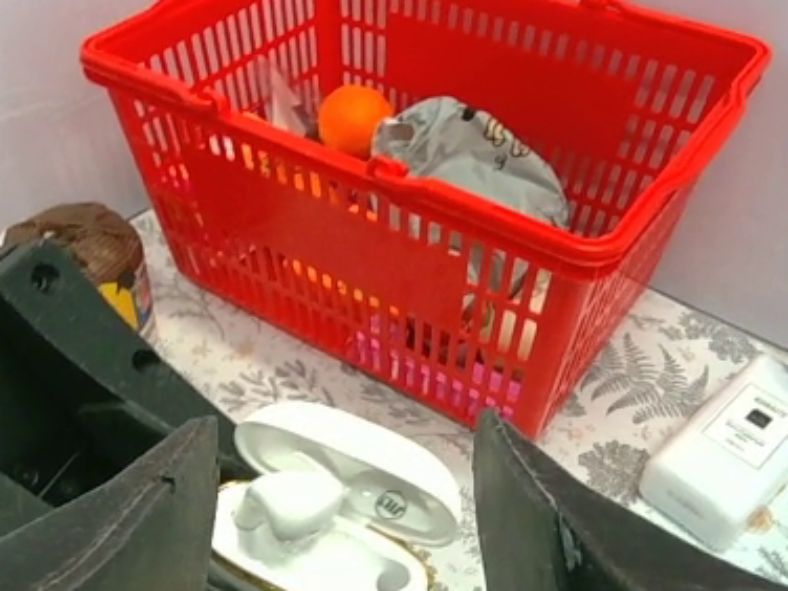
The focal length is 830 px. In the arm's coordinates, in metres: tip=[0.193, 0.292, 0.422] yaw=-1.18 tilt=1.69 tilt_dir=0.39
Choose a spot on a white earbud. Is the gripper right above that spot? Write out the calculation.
White earbud: pixel (298, 506)
Where the gripper would land: (351, 547)
Error right in the picture ≈ -0.010 m
Error up in the picture ≈ 0.004 m
Picture right, in the arm's axes = (cos(yaw), sin(yaw)) = (cos(-1.18), sin(-1.18)) = (0.381, -0.925)
Picture up, in the arm's axes = (-sin(yaw), cos(yaw)) = (0.925, 0.381)
Move = error right × picture right + error up × picture up = -0.010 × (0.381, -0.925) + 0.004 × (0.925, 0.381) = (0.000, 0.011) m
New position = tip + move = (0.193, 0.292) + (0.000, 0.011) = (0.193, 0.303) m
Distance to move = √(0.000² + 0.011²) = 0.011 m
Lined up (within 0.02 m)? 0.011 < 0.02, so yes
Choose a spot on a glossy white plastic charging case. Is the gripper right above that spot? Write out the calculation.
Glossy white plastic charging case: pixel (355, 583)
Where the gripper would land: (351, 547)
Error right in the picture ≈ 0.001 m
Error up in the picture ≈ -0.008 m
Picture right, in the arm's axes = (cos(yaw), sin(yaw)) = (cos(-1.18), sin(-1.18)) = (0.381, -0.925)
Picture up, in the arm's axes = (-sin(yaw), cos(yaw)) = (0.925, 0.381)
Move = error right × picture right + error up × picture up = 0.001 × (0.381, -0.925) + (-0.008) × (0.925, 0.381) = (-0.007, -0.004) m
New position = tip + move = (0.193, 0.292) + (-0.007, -0.004) = (0.186, 0.288) m
Distance to move = √((-0.007)² + (-0.004)²) = 0.008 m
Lined up (within 0.02 m)? 0.008 < 0.02, so yes
